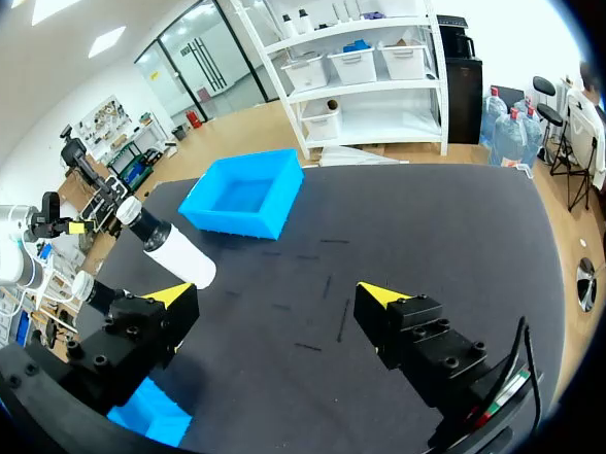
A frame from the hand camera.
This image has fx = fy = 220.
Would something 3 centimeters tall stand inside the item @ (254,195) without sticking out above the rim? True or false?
true

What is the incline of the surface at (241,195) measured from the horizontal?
2°

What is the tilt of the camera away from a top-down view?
41°

